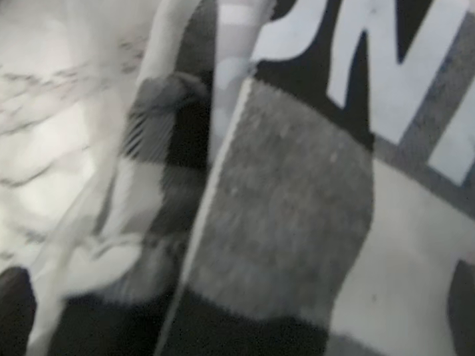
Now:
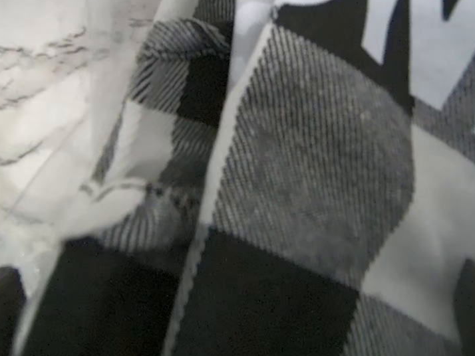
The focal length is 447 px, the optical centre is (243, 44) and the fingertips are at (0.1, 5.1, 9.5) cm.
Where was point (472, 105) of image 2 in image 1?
[425, 140]
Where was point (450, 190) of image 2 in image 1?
[410, 215]
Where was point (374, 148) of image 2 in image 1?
[341, 187]
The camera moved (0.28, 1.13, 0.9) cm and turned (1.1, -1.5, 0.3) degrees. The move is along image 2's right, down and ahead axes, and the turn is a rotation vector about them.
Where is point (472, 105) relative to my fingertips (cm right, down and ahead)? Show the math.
Same point in image 1: (425, 140)
Lens distortion: small, but non-square pixels can throw off triangulation
Estimated depth ≈ 9.8 cm
Right of the camera = (x - centre x) * depth / focal length = (472 - 243) * 9.8 / 447 = 5.0 cm
Down from the camera = (y - centre y) * depth / focal length = (105 - 44) * 9.8 / 447 = 1.3 cm
Offset = (right, down, depth) - fingertips = (5.0, 1.3, 9.8) - (0.1, 5.1, 9.5) = (4.9, -3.8, 0.3) cm
Would closing now pinch that exact spot? no
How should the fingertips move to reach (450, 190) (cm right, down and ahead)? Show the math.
Same point in image 1: (410, 215)
Lens distortion: small, but non-square pixels can throw off triangulation
Estimated depth ≈ 9.7 cm
Right of the camera ≈ 4.5 cm
Down from the camera ≈ 2.9 cm
Offset = (right, down, depth) - fingertips = (4.5, 2.9, 9.7) - (0.1, 5.1, 9.5) = (4.4, -2.2, 0.2) cm
Would closing now pinch that exact spot? no
